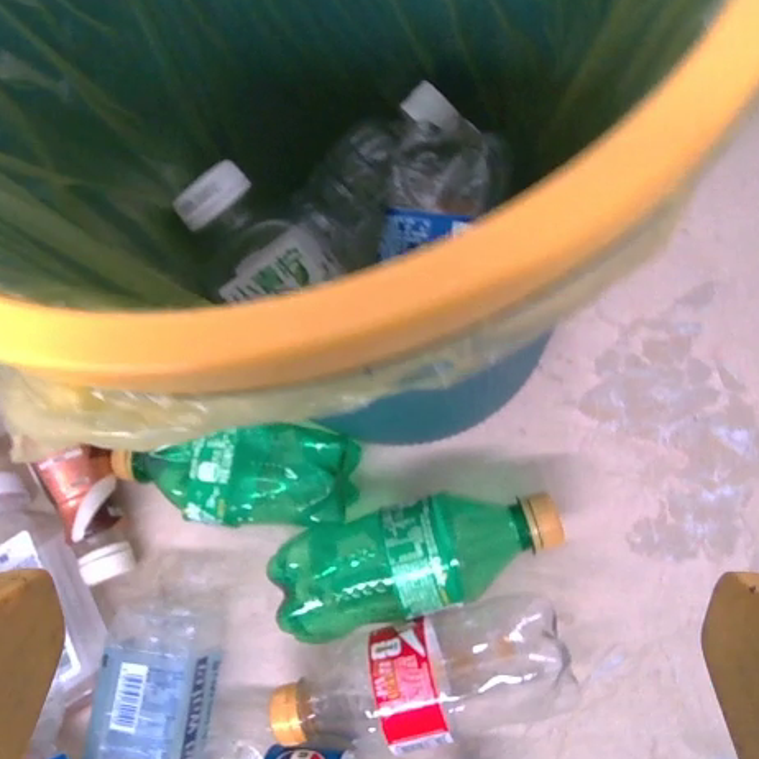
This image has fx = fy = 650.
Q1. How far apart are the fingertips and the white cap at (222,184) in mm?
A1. The gap is 282 mm.

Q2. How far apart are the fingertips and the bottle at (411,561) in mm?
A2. The gap is 247 mm.

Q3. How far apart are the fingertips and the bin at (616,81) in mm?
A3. The gap is 217 mm.

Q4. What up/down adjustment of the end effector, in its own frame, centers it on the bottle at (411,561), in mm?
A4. Move 165 mm down.

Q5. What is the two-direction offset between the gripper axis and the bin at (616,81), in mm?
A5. Move 85 mm right and 61 mm up.

